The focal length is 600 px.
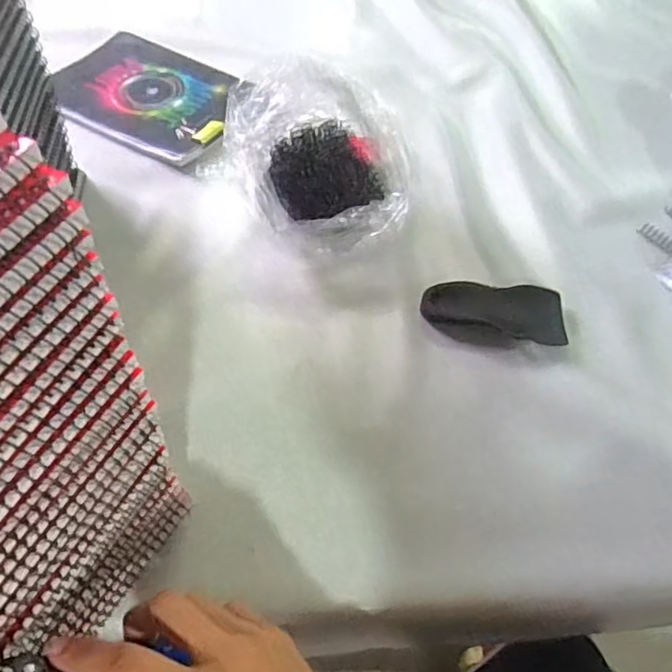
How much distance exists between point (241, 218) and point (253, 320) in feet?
0.364

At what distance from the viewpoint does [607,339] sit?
495mm

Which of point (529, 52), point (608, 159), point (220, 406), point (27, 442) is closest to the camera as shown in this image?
point (27, 442)

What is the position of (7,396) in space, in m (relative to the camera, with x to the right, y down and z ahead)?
(-0.112, 0.021, 0.205)

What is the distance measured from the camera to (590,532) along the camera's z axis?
408mm

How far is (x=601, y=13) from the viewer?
3.013 feet

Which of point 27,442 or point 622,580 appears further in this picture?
point 622,580

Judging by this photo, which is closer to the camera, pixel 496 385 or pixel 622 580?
pixel 622 580

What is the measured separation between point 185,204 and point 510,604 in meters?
0.426

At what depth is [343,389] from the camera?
45.9cm

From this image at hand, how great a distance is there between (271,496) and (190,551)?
0.062 m

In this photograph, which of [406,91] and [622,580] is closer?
[622,580]

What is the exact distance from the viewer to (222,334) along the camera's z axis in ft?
1.608

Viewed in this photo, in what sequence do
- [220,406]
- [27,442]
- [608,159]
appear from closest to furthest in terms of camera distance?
[27,442] → [220,406] → [608,159]

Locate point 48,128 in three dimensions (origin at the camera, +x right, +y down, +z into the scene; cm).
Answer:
(-24.5, -17.6, 51.0)

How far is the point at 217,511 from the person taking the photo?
0.399 metres

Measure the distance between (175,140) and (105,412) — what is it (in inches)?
16.52

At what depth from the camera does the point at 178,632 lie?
0.277 meters

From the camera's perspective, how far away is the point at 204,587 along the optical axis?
368 mm

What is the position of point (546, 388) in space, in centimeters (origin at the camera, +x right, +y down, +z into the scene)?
(16.4, 4.1, 46.8)

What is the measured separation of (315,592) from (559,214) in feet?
1.373

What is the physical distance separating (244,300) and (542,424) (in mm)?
261

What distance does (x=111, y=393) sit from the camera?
25.8 cm
